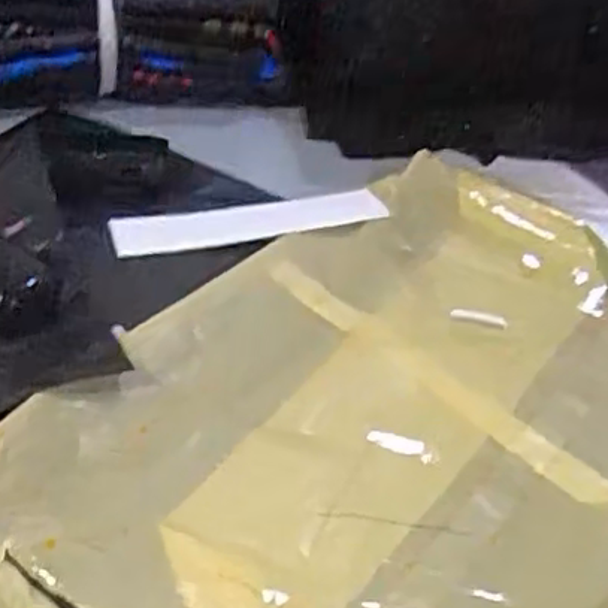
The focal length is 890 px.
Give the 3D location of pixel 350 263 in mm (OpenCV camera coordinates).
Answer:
(29, -26, 622)

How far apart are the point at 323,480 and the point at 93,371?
0.465 feet

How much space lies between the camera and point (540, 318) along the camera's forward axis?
0.600 meters

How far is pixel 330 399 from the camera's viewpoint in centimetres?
51.9

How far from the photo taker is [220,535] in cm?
42.2

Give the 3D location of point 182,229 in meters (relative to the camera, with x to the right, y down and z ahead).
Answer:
(-0.087, -0.053, 0.632)

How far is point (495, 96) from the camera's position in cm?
75.9

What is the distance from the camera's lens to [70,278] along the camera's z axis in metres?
0.554

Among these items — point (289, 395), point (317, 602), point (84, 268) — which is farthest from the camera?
point (84, 268)

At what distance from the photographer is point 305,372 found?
53.2cm

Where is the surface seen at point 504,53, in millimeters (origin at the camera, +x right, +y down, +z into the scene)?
(148, -190, 737)

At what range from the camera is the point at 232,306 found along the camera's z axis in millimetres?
557

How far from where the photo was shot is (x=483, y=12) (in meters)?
0.717

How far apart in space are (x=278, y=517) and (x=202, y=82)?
0.432 m

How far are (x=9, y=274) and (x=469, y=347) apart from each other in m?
0.288

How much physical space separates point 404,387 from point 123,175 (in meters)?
0.275

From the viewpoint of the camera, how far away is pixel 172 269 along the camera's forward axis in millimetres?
594

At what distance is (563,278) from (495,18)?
0.221 metres

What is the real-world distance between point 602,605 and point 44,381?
299 millimetres

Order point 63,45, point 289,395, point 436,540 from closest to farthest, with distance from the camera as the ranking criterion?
point 436,540, point 289,395, point 63,45

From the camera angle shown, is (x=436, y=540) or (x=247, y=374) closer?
(x=436, y=540)

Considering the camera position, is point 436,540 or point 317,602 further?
point 436,540

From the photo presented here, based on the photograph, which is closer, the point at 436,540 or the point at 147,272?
the point at 436,540
